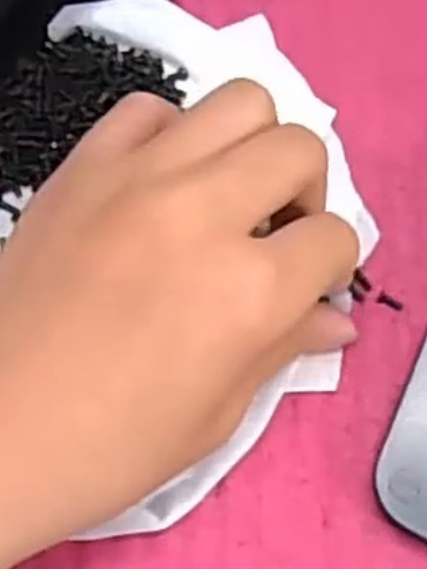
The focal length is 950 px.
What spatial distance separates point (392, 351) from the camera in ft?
0.934

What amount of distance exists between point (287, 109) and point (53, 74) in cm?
7.4

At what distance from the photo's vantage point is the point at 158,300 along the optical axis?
0.213 meters

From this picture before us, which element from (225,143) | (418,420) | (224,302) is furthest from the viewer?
(418,420)

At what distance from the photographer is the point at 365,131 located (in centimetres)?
30.2

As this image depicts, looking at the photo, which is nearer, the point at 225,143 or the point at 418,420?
the point at 225,143

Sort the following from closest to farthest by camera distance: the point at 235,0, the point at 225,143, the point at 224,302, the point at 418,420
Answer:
the point at 224,302
the point at 225,143
the point at 418,420
the point at 235,0

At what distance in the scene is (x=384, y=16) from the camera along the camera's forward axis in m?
0.315

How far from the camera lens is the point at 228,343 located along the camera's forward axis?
0.696 ft

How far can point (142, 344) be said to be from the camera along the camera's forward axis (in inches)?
8.36

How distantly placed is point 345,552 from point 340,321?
0.064 metres

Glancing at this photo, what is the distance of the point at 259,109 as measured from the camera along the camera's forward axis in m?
0.245

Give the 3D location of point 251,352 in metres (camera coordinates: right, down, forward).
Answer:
(0.009, 0.015, 0.217)

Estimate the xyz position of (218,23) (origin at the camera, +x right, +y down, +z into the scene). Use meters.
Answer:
(0.002, -0.085, 0.310)

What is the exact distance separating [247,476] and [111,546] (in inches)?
1.68

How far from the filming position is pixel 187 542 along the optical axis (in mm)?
269

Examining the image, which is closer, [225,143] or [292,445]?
[225,143]

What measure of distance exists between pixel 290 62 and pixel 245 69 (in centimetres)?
1.5

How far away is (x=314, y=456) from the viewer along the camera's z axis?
0.274 meters

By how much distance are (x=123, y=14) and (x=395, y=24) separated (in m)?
0.090

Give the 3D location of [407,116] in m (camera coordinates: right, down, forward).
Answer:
(0.063, -0.054, 0.305)

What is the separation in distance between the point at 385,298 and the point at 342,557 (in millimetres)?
76

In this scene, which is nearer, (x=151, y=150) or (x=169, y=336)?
(x=169, y=336)
